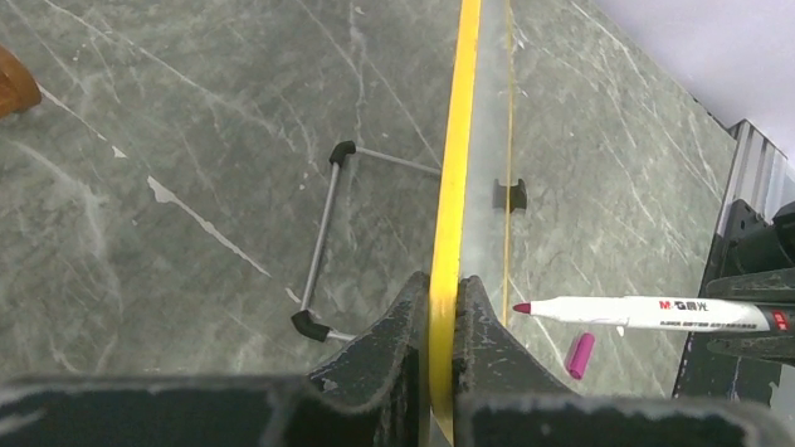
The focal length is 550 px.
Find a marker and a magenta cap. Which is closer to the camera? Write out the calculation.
Marker: pixel (634, 312), depth ~ 16.2 cm
Magenta cap: pixel (578, 356), depth ~ 45.5 cm
Compare the depths: 16.2 < 45.5
Closer: marker
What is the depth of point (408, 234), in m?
0.43
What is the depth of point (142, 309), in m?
0.32
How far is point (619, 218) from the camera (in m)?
0.57
